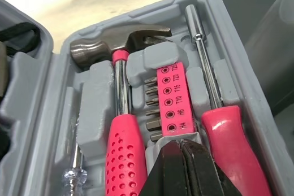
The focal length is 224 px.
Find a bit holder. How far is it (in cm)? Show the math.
Position in the image: (172, 98)
Opposite edges: (159, 101), (189, 96)
Size in the image = sqrt((189 - 159)**2 + (101 - 96)**2) = 30 px
True size ~ 1.6 cm
Distance from the camera = focal length * true size / size in the image = 224 * 1.6 / 30 = 11.9 cm
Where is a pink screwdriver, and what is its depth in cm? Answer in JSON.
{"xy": [240, 160], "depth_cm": 9.4}
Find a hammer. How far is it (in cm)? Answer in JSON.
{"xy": [121, 160], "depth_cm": 10.5}
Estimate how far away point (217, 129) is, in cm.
10.3
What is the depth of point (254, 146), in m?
0.10
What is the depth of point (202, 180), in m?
0.06
